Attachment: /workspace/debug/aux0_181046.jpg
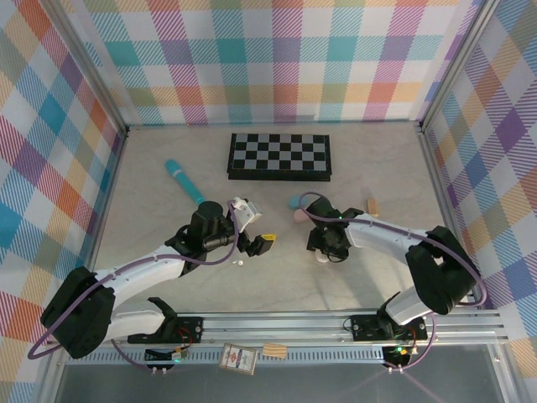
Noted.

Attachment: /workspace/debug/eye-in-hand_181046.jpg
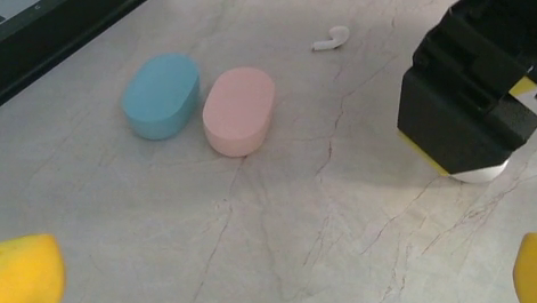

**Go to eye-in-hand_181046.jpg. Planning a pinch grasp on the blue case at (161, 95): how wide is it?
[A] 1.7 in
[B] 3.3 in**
A

